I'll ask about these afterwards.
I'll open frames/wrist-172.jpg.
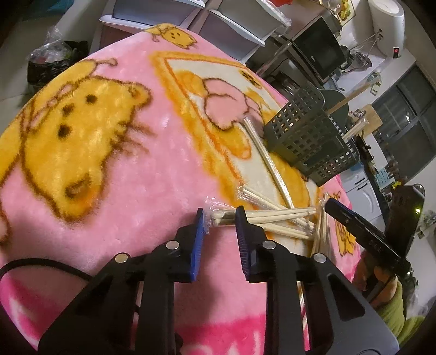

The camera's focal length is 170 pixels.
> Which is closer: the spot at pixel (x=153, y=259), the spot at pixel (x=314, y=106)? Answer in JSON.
{"answer": "spot at pixel (x=153, y=259)"}
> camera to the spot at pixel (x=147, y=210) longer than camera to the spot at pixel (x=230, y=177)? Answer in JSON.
{"answer": false}
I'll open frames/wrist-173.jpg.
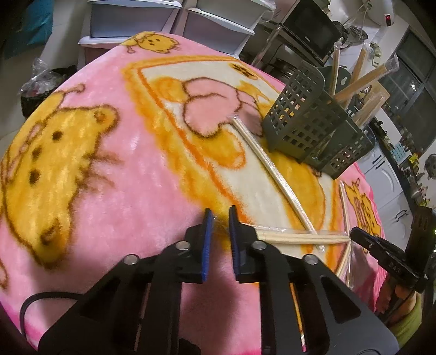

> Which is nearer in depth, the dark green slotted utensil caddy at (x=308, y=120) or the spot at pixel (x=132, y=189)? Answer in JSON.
{"answer": "spot at pixel (x=132, y=189)"}
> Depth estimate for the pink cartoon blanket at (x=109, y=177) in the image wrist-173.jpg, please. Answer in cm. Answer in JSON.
{"answer_cm": 10.6}
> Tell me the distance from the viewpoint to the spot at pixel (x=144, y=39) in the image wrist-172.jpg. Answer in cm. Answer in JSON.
{"answer_cm": 23.2}
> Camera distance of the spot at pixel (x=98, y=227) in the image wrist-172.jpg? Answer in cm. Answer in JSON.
{"answer_cm": 8.0}
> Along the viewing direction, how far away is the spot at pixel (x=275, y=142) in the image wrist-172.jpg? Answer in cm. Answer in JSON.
{"answer_cm": 24.7}
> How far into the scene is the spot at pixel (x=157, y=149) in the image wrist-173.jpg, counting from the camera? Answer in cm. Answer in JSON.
{"answer_cm": 14.0}
